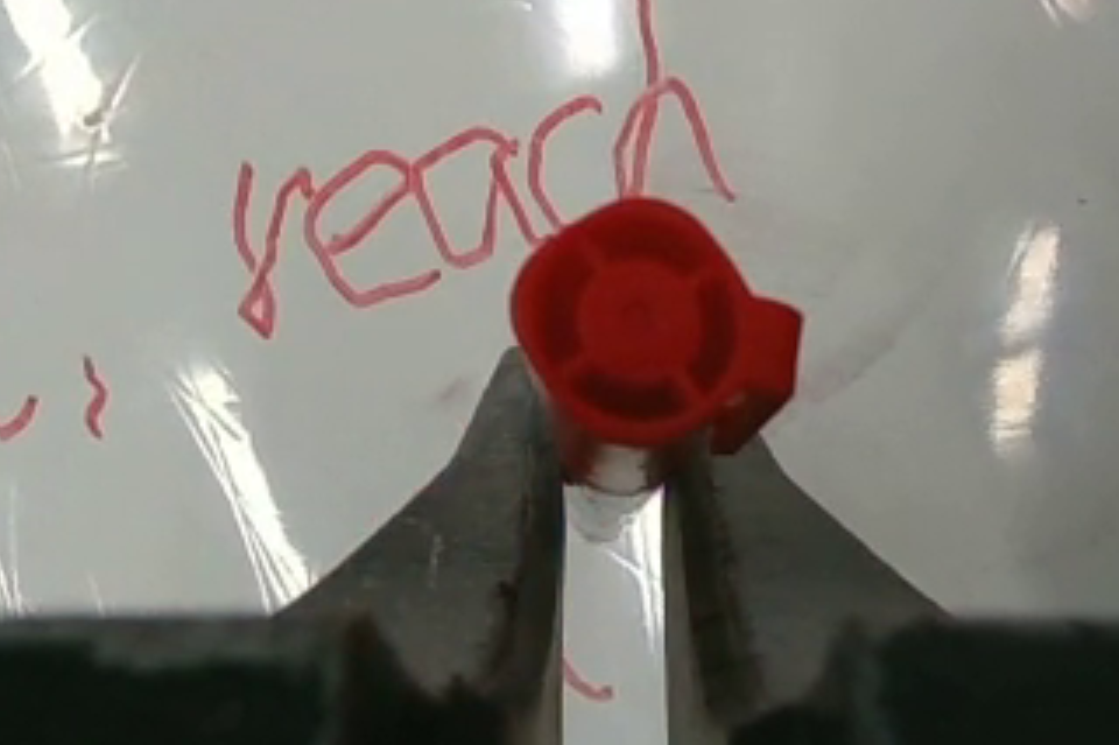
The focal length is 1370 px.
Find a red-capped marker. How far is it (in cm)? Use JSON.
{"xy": [655, 355], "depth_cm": 8.4}
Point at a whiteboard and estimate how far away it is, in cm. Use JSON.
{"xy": [64, 267], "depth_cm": 24.6}
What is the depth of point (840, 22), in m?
0.23
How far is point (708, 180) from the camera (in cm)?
23.0
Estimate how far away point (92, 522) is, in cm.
25.0
